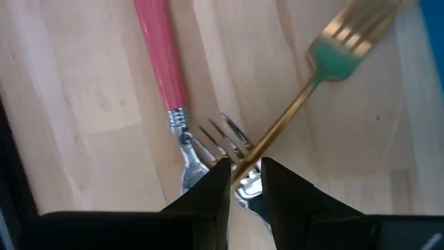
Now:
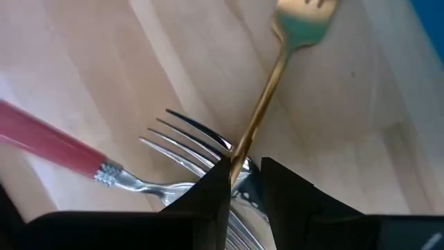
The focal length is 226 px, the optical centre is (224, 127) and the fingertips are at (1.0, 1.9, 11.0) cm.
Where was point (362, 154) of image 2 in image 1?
[368, 187]
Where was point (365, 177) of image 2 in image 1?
[367, 207]
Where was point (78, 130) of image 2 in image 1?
[111, 109]
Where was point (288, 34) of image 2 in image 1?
[320, 65]
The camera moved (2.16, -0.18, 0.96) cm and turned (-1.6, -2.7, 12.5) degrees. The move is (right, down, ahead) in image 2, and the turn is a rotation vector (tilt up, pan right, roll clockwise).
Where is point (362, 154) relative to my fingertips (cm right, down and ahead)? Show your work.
Match in image 1: (368, 187)
Lens distortion: small
Without the rotation = (368, 187) rotated by (1.6, 2.7, -12.5) degrees = (392, 148)
Parallax in x = 392 - 362 = 30 px
Pixels from centre = 392 - 224 = 168 px
Depth = (focal length * move right - pixels from centre * move ahead) / parallax = (226 * 2.16 - 168 * 0.96) / 30 = (488.16 - 161.28) / 30 = 326.88 / 30 = 10.9 cm
Right of the camera = (x - centre x) * depth / focal length = (362 - 224) * 10.9 / 226 = 6.7 cm
Down from the camera = (y - centre y) * depth / focal length = (154 - 127) * 10.9 / 226 = 1.3 cm
Offset = (right, down, depth) - fingertips = (6.7, 1.3, 10.9) - (1.0, 1.9, 11.0) = (5.7, -0.6, -0.1) cm
Is that point where the fingertips would close? no
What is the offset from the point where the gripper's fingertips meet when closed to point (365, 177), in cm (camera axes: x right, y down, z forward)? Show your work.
Match in image 1: (367, 207)
Lens distortion: small
Without the rotation = (367, 207) rotated by (1.6, 2.7, -12.5) degrees = (395, 168)
Parallax in x = 395 - 365 = 30 px
Pixels from centre = 395 - 224 = 171 px
Depth = (focal length * move right - pixels from centre * move ahead) / parallax = (226 * 2.16 - 171 * 0.96) / 30 = (488.16 - 164.16) / 30 = 324 / 30 = 10.8 cm
Right of the camera: about 6.9 cm
Down from the camera: about 2.4 cm
Offset = (right, down, depth) - fingertips = (6.9, 2.4, 10.8) - (1.0, 1.9, 11.0) = (5.9, 0.5, -0.2) cm
Is that point where the fingertips would close? no
